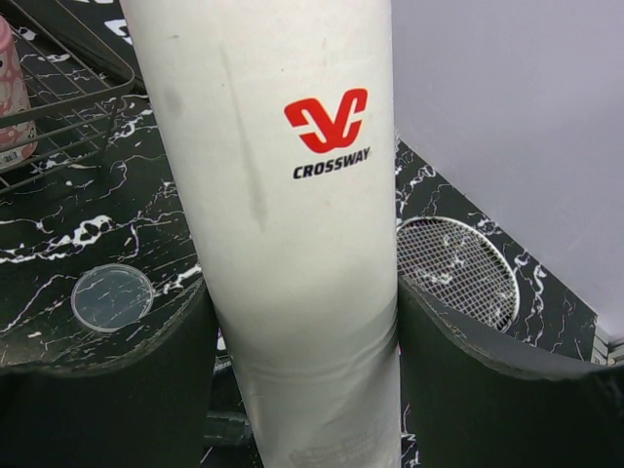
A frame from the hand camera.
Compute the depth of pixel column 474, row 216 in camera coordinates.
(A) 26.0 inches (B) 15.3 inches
A
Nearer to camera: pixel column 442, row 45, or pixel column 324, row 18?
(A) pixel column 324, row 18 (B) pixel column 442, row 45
A
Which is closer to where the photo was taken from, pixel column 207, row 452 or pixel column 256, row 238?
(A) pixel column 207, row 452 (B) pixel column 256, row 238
B
